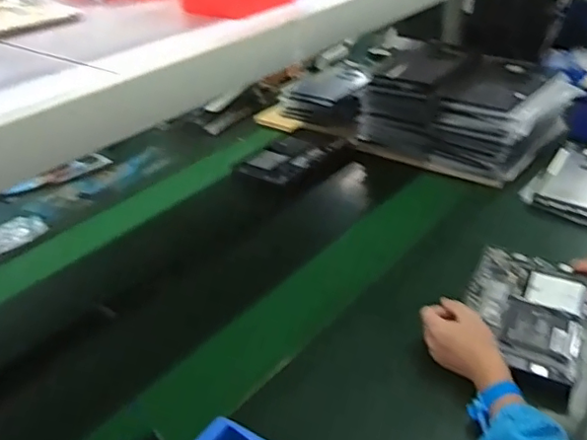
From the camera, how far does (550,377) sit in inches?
28.65

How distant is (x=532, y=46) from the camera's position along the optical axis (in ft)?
4.90

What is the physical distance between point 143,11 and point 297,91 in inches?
34.70

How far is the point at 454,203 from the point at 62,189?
93.0 centimetres

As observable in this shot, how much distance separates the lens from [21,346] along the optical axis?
89.2cm

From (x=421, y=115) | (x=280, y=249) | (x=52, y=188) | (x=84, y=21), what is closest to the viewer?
(x=84, y=21)

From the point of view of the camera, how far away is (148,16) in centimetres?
71.1

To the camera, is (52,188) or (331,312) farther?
(52,188)

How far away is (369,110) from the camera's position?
1318mm

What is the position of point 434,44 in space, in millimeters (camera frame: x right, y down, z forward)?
(359, -445, 1401)

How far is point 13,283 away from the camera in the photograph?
116.6 centimetres

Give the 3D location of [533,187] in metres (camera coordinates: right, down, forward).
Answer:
(0.486, -0.065, 1.111)

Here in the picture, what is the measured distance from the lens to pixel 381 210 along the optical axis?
1.14 meters

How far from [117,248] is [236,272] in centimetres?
23.6

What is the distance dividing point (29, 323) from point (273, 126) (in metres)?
0.81

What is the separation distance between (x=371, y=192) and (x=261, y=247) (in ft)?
1.15

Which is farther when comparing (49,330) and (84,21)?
(49,330)

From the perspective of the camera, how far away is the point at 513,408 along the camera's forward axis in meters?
0.64

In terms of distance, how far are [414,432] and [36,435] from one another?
0.59 m

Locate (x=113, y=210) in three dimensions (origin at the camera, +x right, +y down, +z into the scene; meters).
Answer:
(-0.410, -0.021, 1.281)

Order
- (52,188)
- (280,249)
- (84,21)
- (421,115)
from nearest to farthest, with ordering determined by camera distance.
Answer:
(84,21) → (280,249) → (421,115) → (52,188)

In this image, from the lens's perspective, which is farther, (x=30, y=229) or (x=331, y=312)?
(x=30, y=229)

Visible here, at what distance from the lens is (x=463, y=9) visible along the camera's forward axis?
160.3 cm
